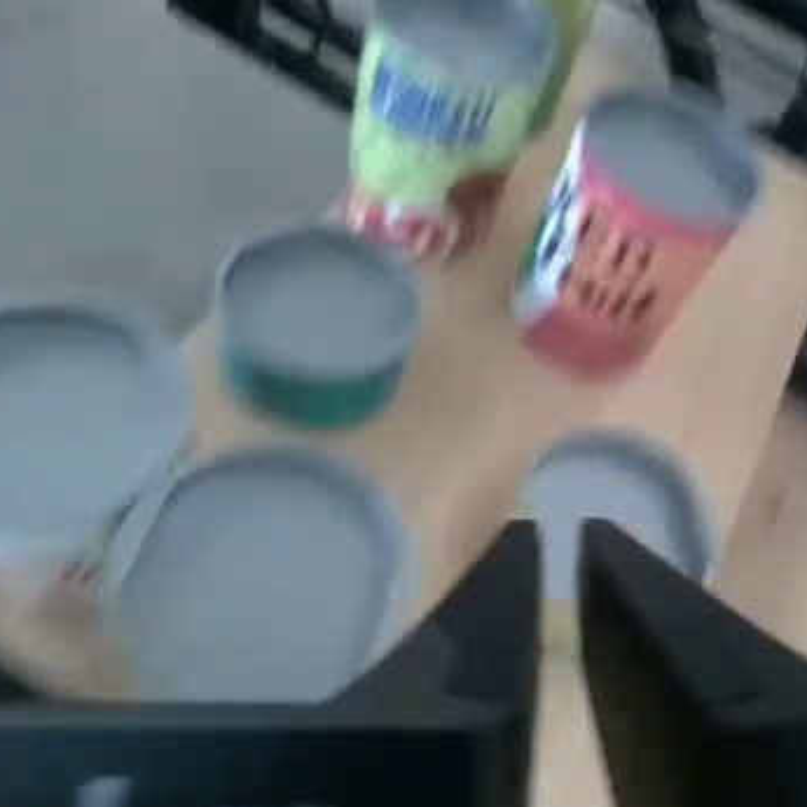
Teleop here, how wide is the red-labelled can so I can set the jaws? No need to be exact. Tell me briefly. Around 6 centimetres across.
From end to end, how long is the red-labelled can? No need to be exact. Tell me briefly. Around 10 centimetres long.
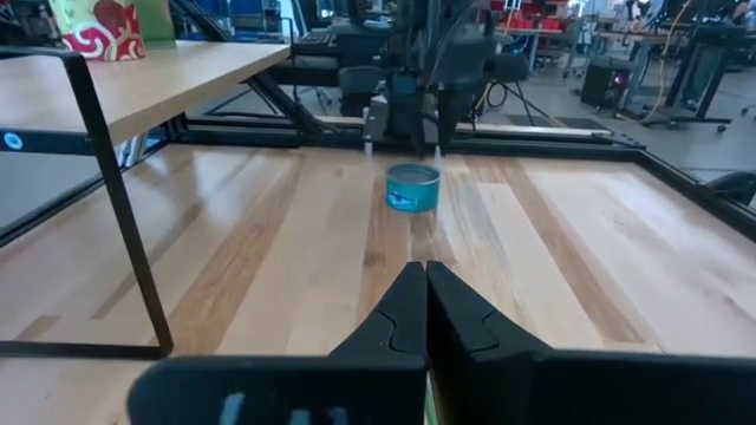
Teleop here, how wide is the small blue can so I can set the jaws? No need to be exact. Tell me briefly. Around 6 centimetres across.
